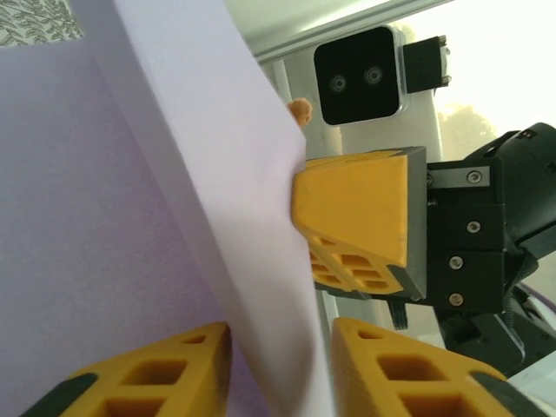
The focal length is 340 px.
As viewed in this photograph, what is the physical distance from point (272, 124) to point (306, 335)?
2.33 inches

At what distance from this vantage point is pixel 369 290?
0.121 m

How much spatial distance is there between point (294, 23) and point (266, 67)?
11.1 centimetres

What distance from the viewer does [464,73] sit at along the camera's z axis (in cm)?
68.3

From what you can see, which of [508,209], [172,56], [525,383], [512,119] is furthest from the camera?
[512,119]

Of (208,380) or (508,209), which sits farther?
(508,209)

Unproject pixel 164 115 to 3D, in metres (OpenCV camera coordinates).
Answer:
(-0.021, -0.017, 0.064)

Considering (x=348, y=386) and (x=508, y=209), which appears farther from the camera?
(x=508, y=209)

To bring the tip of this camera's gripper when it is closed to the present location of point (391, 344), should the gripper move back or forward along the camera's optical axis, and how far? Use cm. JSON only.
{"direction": "back", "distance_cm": 2.0}

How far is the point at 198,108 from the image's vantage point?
0.230 feet

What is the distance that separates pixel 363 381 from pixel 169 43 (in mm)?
73

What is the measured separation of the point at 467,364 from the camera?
0.213 feet

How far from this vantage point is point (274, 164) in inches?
3.52

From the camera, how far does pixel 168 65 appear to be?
6.5 centimetres

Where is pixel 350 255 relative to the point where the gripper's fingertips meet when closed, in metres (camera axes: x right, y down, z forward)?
(0.022, -0.020, 0.015)

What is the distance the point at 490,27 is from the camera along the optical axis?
663 mm

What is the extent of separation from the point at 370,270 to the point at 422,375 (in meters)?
0.041

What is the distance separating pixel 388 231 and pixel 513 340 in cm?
16.9

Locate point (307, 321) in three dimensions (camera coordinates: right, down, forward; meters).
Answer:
(0.009, 0.032, 0.098)

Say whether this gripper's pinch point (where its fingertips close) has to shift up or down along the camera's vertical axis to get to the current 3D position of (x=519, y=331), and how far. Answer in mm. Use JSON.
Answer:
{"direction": "down", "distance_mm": 44}

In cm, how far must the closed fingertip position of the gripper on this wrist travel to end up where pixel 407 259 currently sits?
4.2

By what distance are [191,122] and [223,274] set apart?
0.109 ft

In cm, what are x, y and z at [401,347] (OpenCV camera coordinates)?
(2.7, 2.9, 7.2)

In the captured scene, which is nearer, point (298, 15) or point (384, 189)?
point (384, 189)

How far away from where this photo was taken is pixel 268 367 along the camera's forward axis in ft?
0.285

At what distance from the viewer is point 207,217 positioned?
7.1 cm

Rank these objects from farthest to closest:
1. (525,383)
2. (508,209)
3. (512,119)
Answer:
(512,119) > (525,383) > (508,209)
